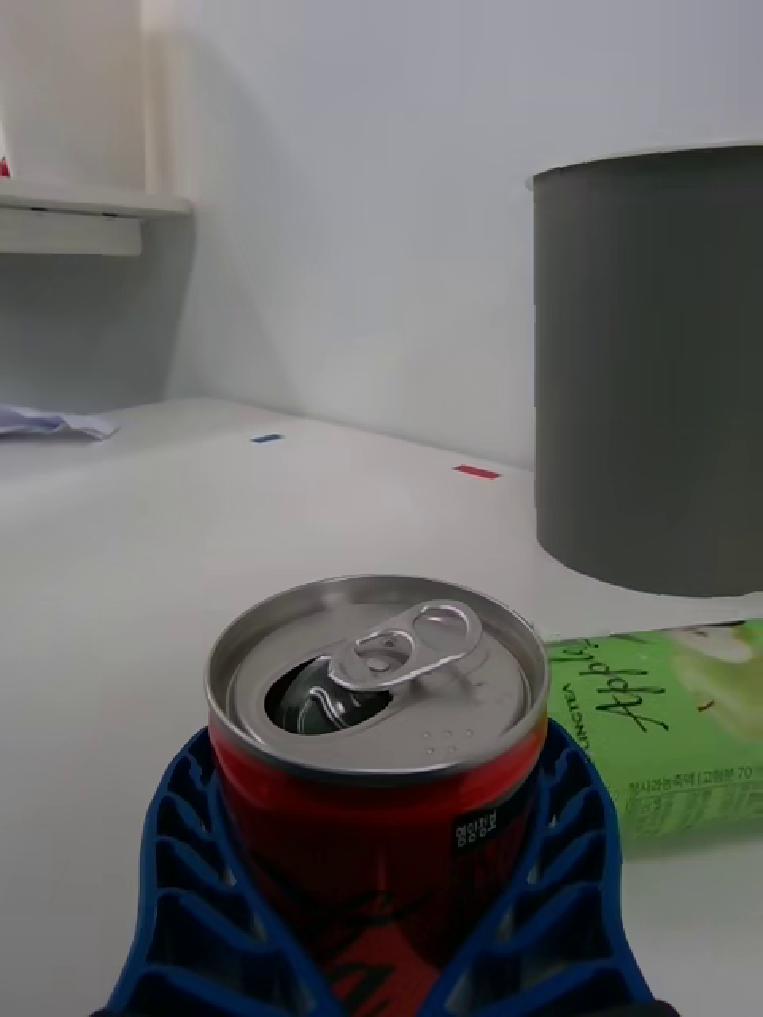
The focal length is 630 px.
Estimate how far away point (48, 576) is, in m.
0.39
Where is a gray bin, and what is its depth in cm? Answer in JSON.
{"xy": [650, 305], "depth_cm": 30.6}
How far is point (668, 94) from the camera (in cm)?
43.7
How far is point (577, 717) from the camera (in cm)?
17.7
